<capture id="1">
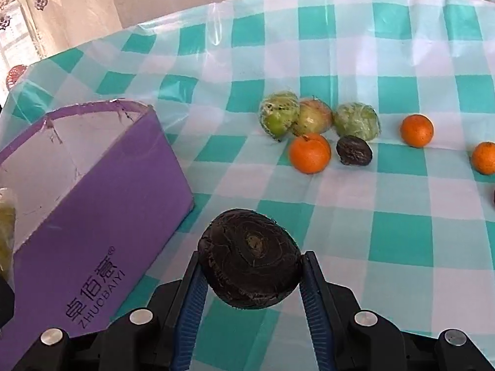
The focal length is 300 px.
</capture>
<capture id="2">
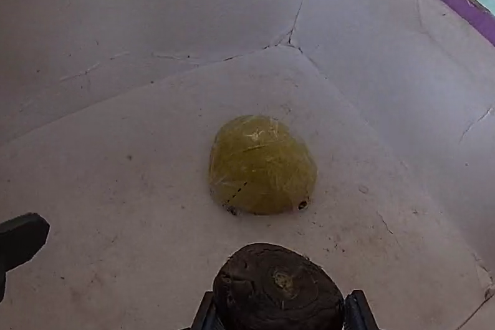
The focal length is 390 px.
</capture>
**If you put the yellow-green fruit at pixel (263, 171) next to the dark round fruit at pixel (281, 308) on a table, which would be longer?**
the yellow-green fruit

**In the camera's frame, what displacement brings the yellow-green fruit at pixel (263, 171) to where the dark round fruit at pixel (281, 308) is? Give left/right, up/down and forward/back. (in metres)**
right by 0.009 m, down by 0.048 m, back by 0.090 m

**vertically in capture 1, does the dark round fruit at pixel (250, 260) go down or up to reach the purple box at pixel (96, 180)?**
up

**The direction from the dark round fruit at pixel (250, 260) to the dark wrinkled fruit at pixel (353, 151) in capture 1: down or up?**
up

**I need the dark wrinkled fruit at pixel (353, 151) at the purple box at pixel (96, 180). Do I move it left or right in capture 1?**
left

